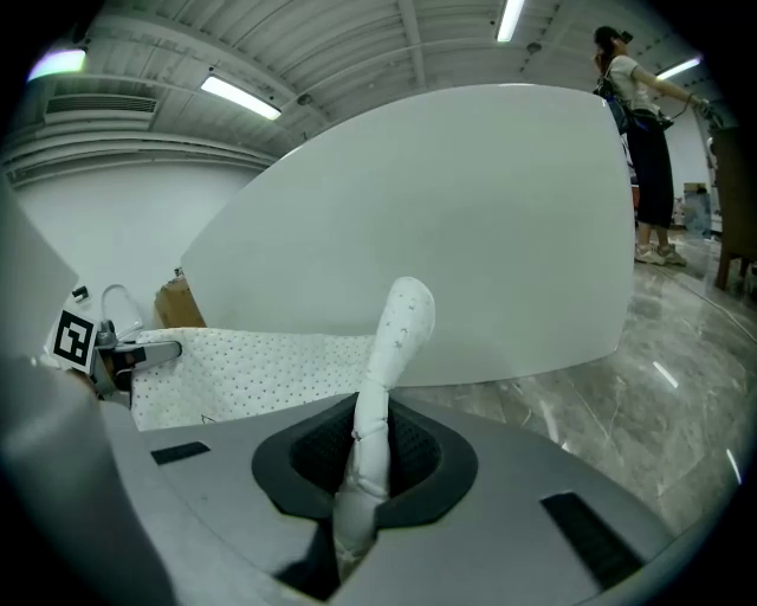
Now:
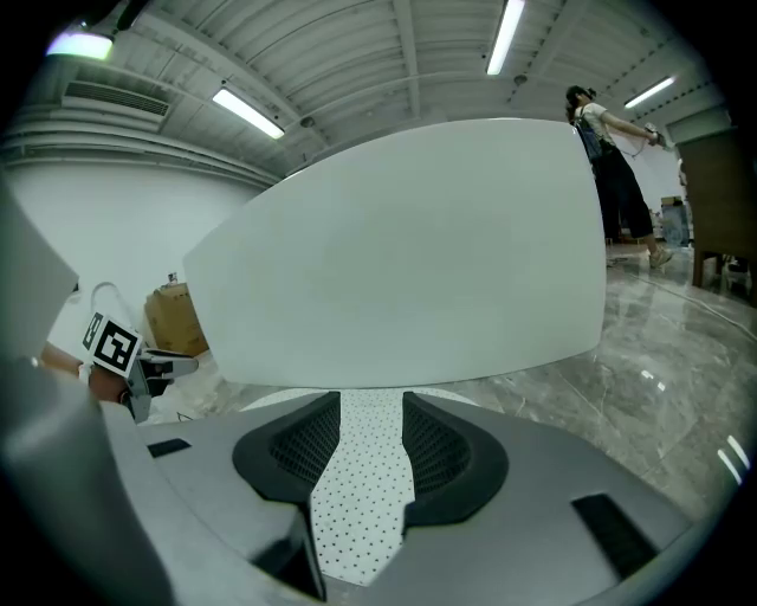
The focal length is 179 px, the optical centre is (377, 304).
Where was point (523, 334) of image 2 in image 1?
[536, 339]
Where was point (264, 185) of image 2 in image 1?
[264, 167]
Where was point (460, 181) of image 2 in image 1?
[469, 158]
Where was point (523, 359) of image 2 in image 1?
[534, 364]
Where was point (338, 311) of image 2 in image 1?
[333, 312]
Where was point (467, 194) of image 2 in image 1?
[478, 175]
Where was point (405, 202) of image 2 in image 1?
[401, 187]
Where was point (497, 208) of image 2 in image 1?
[515, 193]
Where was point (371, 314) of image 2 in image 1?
[368, 315]
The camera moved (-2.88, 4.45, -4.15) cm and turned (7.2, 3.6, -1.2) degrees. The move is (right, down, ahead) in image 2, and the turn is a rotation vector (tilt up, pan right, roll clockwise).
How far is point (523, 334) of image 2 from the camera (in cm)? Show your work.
In image 1: (536, 339)
Lens distortion: too large to triangulate
Depth by eye ≈ 33.0 cm
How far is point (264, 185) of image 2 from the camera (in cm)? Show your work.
In image 1: (264, 167)
Lens distortion: too large to triangulate
Depth by eye ≈ 284.5 cm
